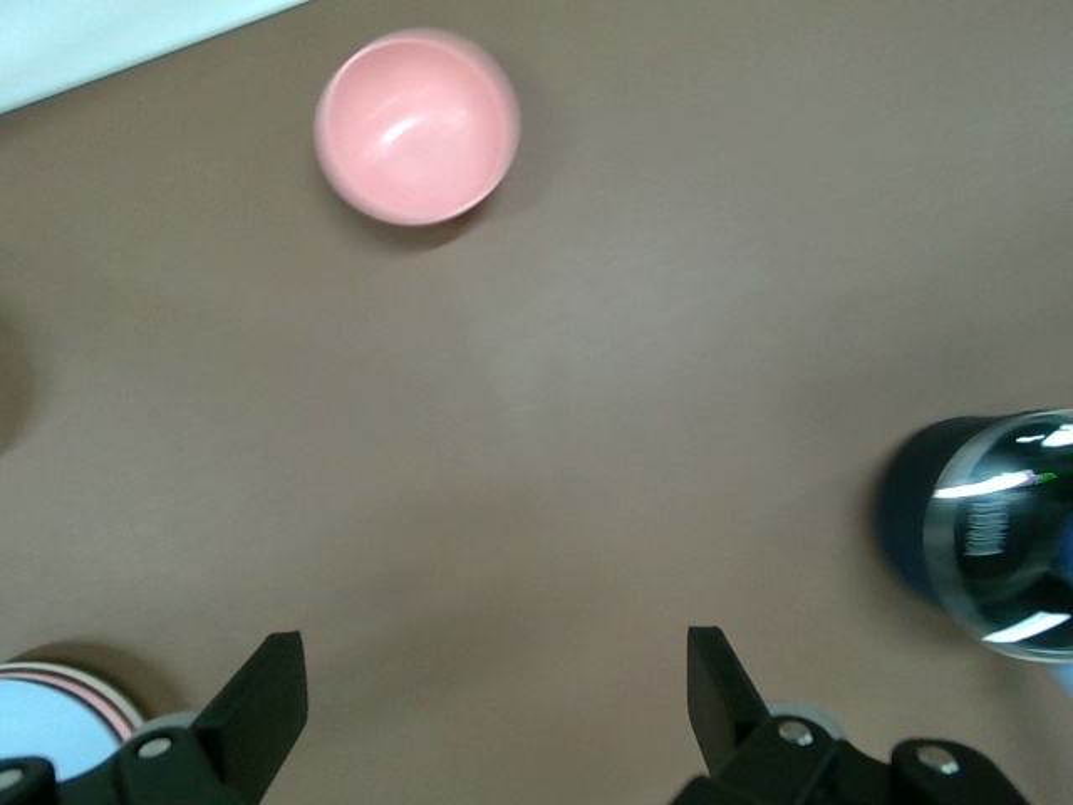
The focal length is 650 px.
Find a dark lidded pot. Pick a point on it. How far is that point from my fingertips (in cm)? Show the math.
Where the fingertips would meet: at (498, 641), depth ≈ 16.4 cm
Dark lidded pot: at (990, 554), depth ≈ 42.9 cm
Ahead = object depth - fingertip depth = 42.9 - 16.4 = 26.5 cm
Right of the fingertips ≈ 31.1 cm
Down from the fingertips ≈ 4.0 cm
Straight-line distance = sqrt(ahead^2 + right^2 + down^2) = sqrt(26.5^2 + 31.1^2 + 4.0^2) = 41.1 cm
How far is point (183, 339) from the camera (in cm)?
50.0
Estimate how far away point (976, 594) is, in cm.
43.5
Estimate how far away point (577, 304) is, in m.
0.514
